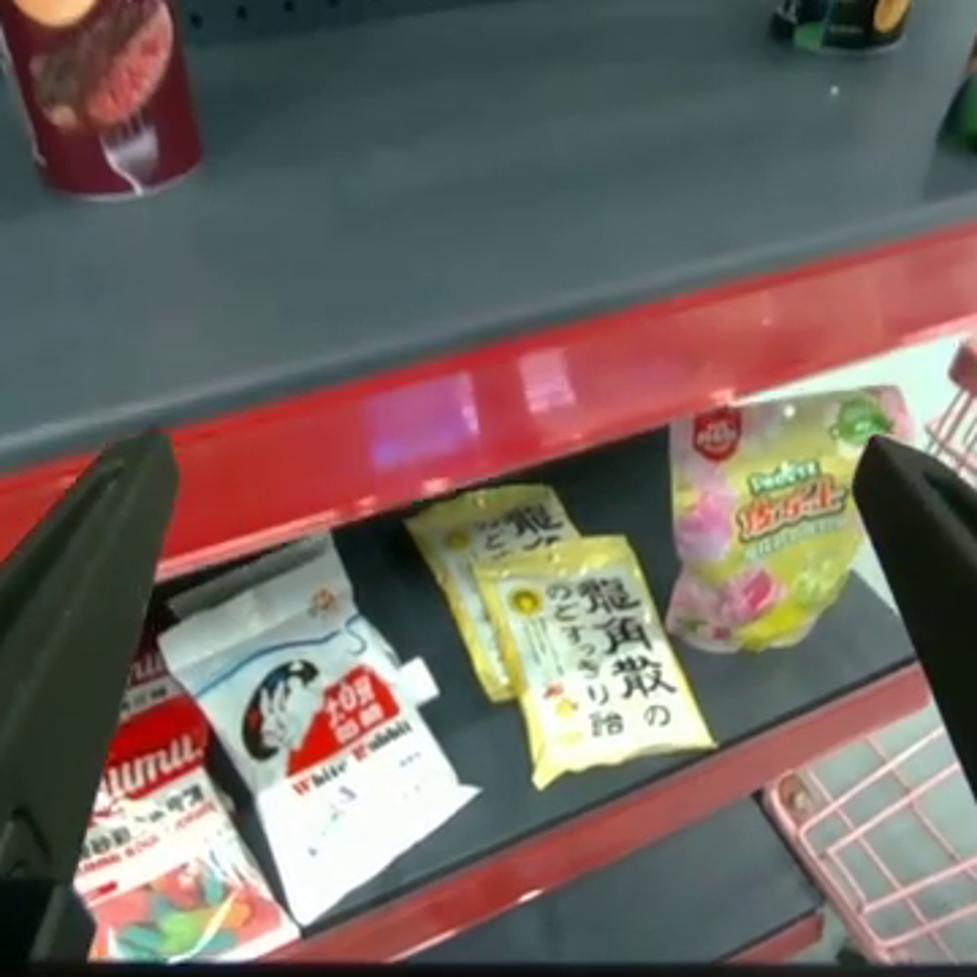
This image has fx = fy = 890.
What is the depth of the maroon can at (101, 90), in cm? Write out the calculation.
Physical span ≈ 6.0 cm
Endpoints: (22, 105), (188, 75)
Apparent span = √((188 - 22)² + (105 - 75)²) = 169 px
Distance from the camera = focal length × physical span / apparent span = 890 × 6.0 / 169 = 31.6 cm
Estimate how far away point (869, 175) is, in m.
0.341
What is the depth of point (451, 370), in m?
0.267
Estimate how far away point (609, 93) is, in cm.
40.6
